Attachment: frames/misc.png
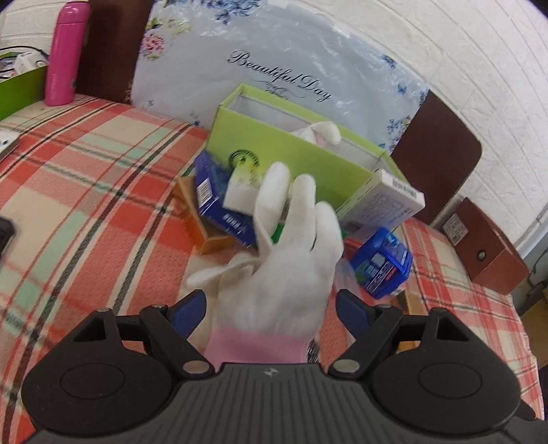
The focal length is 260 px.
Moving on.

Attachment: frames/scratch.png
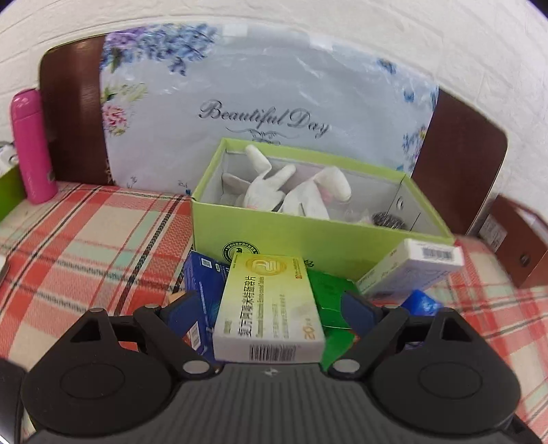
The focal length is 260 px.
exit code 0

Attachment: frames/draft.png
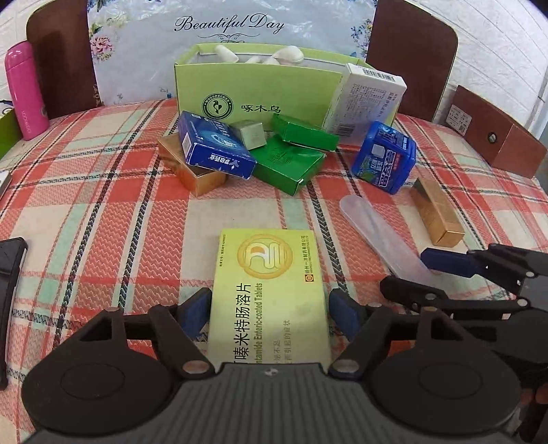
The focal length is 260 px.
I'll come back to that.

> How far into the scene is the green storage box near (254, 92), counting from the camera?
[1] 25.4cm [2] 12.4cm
1
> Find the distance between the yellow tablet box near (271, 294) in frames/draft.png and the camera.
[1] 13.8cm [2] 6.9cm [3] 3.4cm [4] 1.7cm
1
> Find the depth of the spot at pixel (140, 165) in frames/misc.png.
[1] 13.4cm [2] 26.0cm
2
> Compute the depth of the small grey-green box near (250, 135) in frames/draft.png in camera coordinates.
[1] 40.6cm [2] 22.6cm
2
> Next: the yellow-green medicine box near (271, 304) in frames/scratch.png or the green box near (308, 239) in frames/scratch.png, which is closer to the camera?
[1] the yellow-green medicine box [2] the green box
1
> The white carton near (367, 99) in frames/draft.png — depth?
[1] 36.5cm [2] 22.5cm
2
